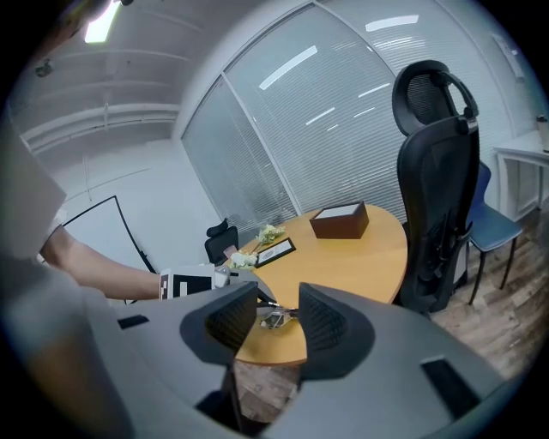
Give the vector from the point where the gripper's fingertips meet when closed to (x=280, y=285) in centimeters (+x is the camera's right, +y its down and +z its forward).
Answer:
(1.7, 15.7, 27.4)

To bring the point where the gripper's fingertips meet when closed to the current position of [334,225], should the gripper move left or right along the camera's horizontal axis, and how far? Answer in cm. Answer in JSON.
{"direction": "right", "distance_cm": 21.9}

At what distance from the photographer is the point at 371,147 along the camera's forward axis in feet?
2.116

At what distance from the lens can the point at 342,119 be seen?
0.657 m

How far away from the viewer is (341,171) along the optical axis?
804 millimetres

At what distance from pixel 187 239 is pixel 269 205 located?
1146 millimetres

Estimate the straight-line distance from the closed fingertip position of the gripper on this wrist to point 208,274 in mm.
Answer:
100

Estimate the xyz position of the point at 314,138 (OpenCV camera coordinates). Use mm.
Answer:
(260, -563, 795)

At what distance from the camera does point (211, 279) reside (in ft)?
0.508

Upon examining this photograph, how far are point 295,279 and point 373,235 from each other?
0.970ft

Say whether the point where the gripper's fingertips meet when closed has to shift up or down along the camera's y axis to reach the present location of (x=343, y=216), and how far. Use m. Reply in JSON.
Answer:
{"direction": "up", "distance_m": 0.063}

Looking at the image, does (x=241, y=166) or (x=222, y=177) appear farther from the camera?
(x=222, y=177)

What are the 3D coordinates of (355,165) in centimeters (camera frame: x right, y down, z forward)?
(52.0, -35.4, 74.5)

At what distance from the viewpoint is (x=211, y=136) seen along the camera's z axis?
119.6 cm

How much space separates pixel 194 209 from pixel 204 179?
417mm

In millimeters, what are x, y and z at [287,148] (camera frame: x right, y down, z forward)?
(83, -540, 915)

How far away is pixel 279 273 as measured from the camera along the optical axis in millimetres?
450

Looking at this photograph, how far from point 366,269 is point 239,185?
1.291 m

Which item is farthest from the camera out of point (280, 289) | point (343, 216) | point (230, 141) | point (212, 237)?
point (212, 237)

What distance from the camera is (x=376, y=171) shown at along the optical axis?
2.270 feet

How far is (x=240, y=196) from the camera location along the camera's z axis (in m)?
1.359

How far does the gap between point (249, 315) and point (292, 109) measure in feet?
3.646

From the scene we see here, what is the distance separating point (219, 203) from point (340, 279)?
63.74 inches

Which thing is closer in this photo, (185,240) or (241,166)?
(241,166)

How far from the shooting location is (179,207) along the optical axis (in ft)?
4.689

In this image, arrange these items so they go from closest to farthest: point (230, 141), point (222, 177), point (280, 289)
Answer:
point (280, 289) < point (230, 141) < point (222, 177)
